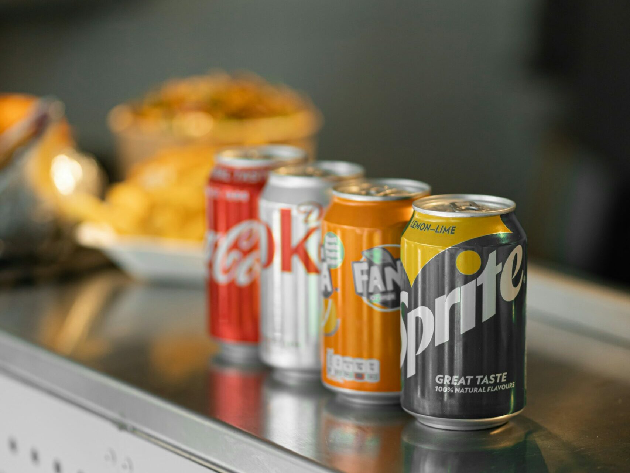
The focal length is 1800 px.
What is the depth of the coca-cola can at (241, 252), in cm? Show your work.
Edges: (277, 144), (224, 355)
Real size ≈ 12.4 cm
Apparent size = √((277 - 224)² + (355 - 144)²) = 218 px
Distance = focal length × real size / apparent size = 1800 × 12.4 / 218 = 102.4 cm
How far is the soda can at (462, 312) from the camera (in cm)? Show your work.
Edges: (462, 194), (462, 429)
Real size ≈ 11.8 cm
Apparent size = 429 - 194 = 235 px
Distance = focal length × real size / apparent size = 1800 × 11.8 / 235 = 90.4 cm
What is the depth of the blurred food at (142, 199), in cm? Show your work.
Edges: (86, 211), (205, 211)
Real size ≈ 8.2 cm
Apparent size = 205 - 86 = 119 px
Distance = focal length × real size / apparent size = 1800 × 8.2 / 119 = 124.0 cm
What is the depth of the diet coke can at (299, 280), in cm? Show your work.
Edges: (322, 160), (273, 369)
Real size ≈ 11.6 cm
Apparent size = √((322 - 273)² + (369 - 160)²) = 215 px
Distance = focal length × real size / apparent size = 1800 × 11.6 / 215 = 97.1 cm
